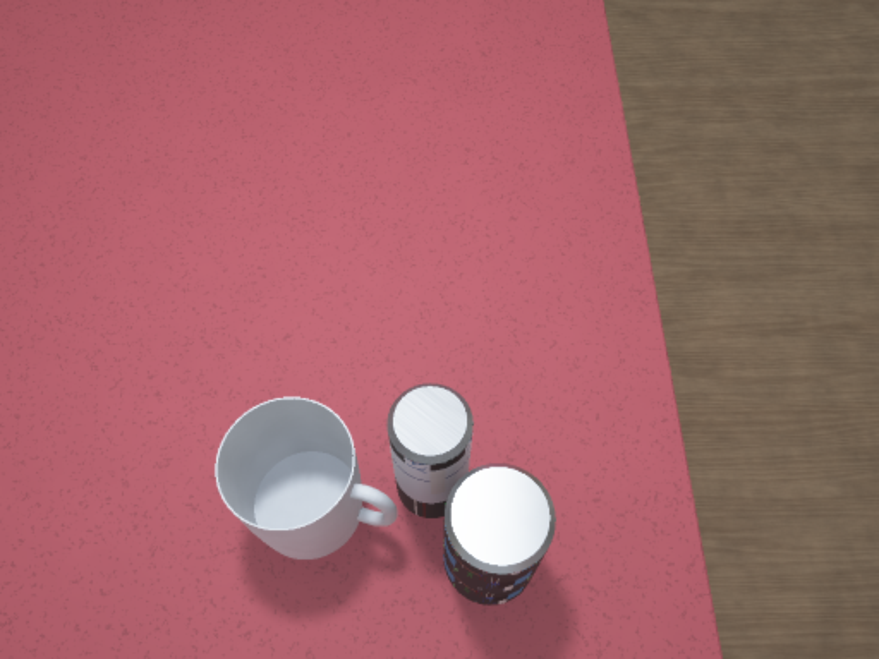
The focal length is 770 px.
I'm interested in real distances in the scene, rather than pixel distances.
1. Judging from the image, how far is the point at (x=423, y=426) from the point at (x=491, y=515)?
Approximately 3 inches
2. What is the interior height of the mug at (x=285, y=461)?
Approximately 4 inches
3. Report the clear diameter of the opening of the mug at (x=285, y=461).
Approximately 3 inches
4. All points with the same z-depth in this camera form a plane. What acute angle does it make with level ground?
Approximately 28°
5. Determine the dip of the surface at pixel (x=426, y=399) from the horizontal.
Approximately 0°
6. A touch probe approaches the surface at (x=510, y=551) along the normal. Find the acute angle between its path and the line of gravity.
Approximately 0°
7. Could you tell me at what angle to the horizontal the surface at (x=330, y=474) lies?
Approximately 0°
